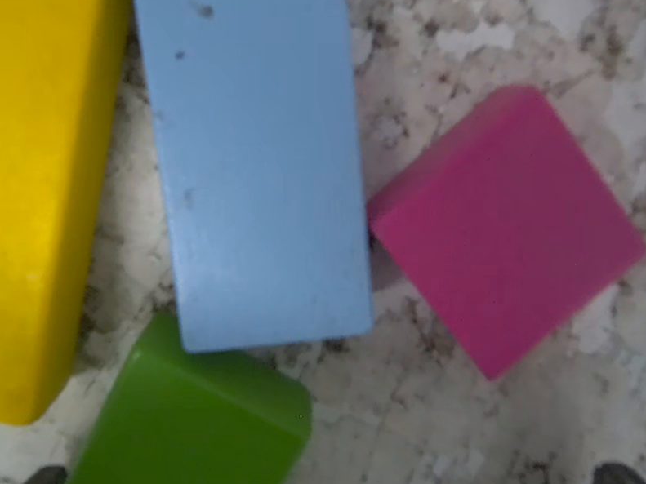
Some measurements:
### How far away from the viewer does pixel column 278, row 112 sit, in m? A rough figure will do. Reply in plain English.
Pixel column 278, row 112 has a depth from the camera of 0.08 meters.

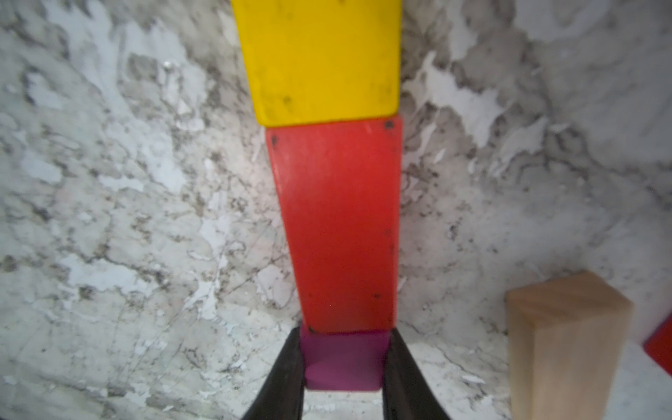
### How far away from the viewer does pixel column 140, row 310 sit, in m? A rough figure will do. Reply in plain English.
Pixel column 140, row 310 has a depth from the camera of 0.09 meters.

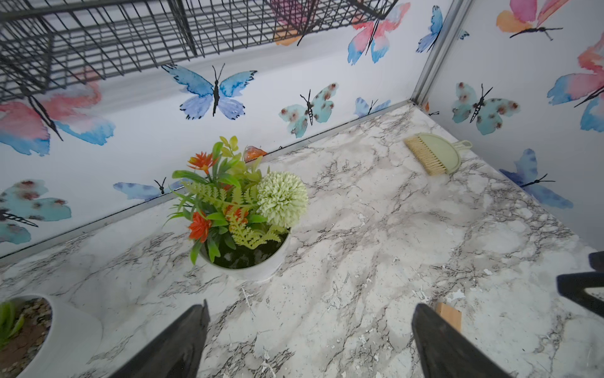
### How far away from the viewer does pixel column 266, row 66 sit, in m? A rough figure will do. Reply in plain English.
Pixel column 266, row 66 has a depth from the camera of 0.36 meters.

